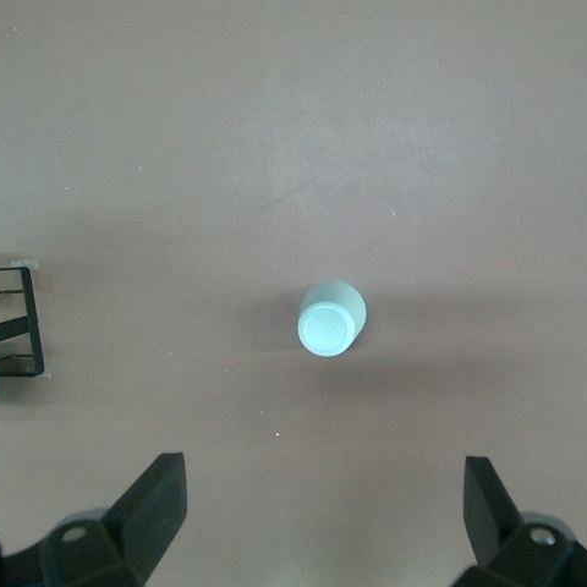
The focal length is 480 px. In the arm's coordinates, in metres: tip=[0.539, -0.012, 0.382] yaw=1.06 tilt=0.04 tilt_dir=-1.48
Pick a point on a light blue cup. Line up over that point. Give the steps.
Light blue cup: at (332, 317)
Spot straight below the gripper: (360, 303)
Gap right in the image ≈ -0.026 m
Gap up in the image ≈ -0.004 m
Image right, in the arm's axes = (cos(yaw), sin(yaw)) = (cos(1.06), sin(1.06)) = (0.489, 0.872)
Image up, in the arm's axes = (-sin(yaw), cos(yaw)) = (-0.872, 0.489)
Move = gap right · image right + gap up · image up = -0.026 · (0.489, 0.872) + (-0.004) · (-0.872, 0.489) = (-0.009, -0.025) m
New position = tip + move = (0.539, -0.012) + (-0.009, -0.025) = (0.530, -0.037) m
Distance to move = √((-0.009)² + (-0.025)²) = 0.027 m
Lined up already (within 0.02 m)? 0.027 ≥ 0.02, so no
